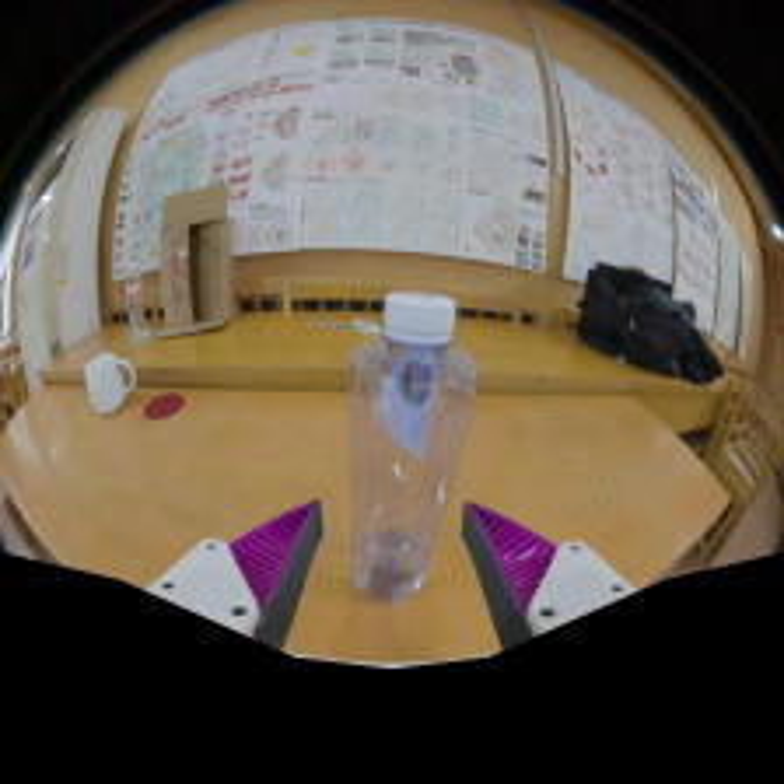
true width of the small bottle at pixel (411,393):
2.1 inches
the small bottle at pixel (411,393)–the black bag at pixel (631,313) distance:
34.5 inches
